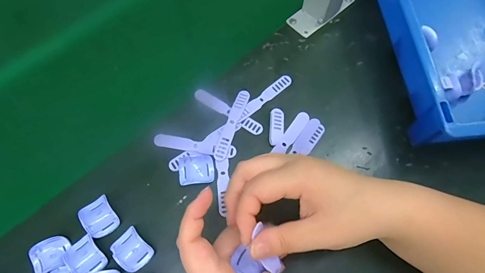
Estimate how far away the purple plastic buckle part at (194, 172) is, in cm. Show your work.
Edge pixels: (178, 170), (214, 170)
True span: about 3.9 cm
Span in pixels = 214 - 178 = 36 px
Focal length: about 310 px
Depth = focal length * true span / span in pixels = 310 * 3.9 / 36 = 33.6 cm
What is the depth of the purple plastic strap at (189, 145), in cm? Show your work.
Edge pixels: (154, 137), (215, 146)
True span: about 7.0 cm
Span in pixels = sqrt((215 - 154)^2 + (146 - 137)^2) = 62 px
Depth = focal length * true span / span in pixels = 310 * 7.0 / 62 = 35.0 cm
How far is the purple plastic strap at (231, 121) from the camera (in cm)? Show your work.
Edge pixels: (243, 90), (218, 160)
True span: about 8.7 cm
Span in pixels = sqrt((243 - 218)^2 + (160 - 90)^2) = 74 px
Depth = focal length * true span / span in pixels = 310 * 8.7 / 74 = 36.4 cm
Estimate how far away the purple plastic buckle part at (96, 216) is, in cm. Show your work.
Edge pixels: (89, 203), (107, 234)
True span: about 3.7 cm
Span in pixels = sqrt((107 - 89)^2 + (234 - 203)^2) = 36 px
Depth = focal length * true span / span in pixels = 310 * 3.7 / 36 = 31.9 cm
